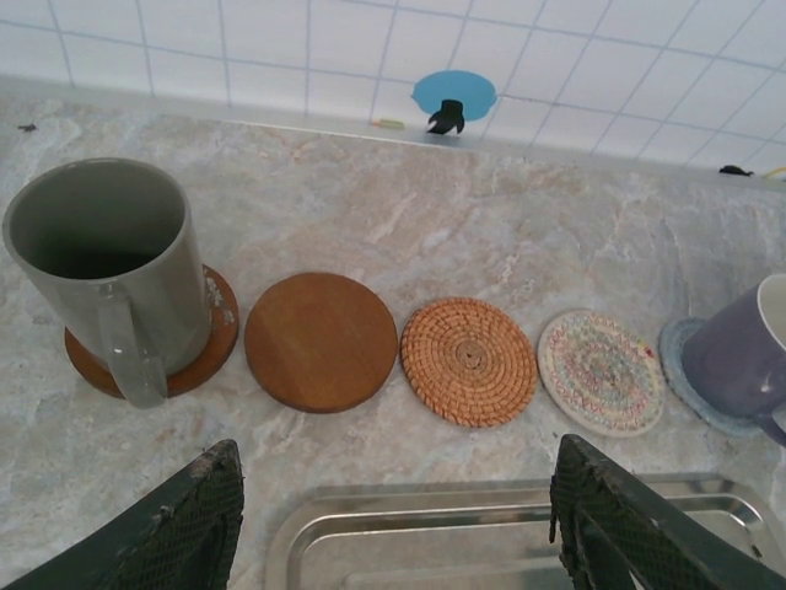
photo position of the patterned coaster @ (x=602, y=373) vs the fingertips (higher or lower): Higher
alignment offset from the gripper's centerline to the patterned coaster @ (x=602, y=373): 164 mm to the right and 154 mm down
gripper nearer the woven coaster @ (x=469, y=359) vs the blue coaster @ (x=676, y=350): The woven coaster
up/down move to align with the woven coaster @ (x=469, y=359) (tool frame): 136 mm down
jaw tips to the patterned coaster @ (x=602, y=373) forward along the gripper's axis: 240 mm
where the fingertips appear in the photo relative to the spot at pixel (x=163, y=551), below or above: Above
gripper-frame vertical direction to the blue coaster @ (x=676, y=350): Down
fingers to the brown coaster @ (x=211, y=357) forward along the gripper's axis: 197 mm
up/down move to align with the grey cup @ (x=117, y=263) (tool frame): 45 mm down
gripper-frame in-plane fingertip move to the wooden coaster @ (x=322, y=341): 52 mm to the left and 112 mm down
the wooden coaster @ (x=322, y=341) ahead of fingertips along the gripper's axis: 220 mm
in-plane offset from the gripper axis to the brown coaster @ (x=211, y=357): 122 mm to the left and 110 mm down
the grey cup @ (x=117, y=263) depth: 297 mm
